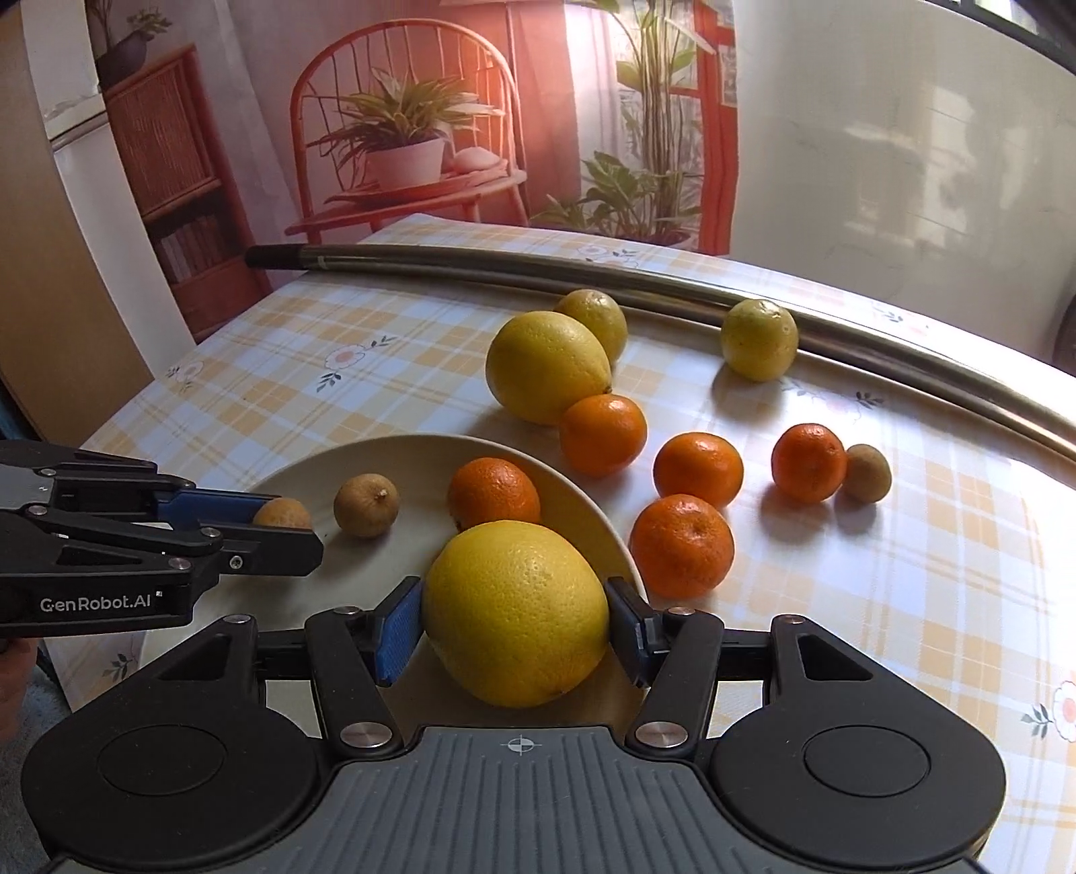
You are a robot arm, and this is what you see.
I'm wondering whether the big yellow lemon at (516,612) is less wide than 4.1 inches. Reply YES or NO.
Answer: YES.
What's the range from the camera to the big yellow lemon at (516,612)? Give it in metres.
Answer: Roughly 0.111 metres.
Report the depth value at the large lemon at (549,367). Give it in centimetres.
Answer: 22.7 centimetres from the camera.
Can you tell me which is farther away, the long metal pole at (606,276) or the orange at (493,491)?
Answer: The long metal pole is more distant.
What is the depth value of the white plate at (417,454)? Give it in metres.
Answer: It's about 0.222 metres away.
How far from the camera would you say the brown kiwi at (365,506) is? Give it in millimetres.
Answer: The camera is 202 millimetres from the brown kiwi at (365,506).
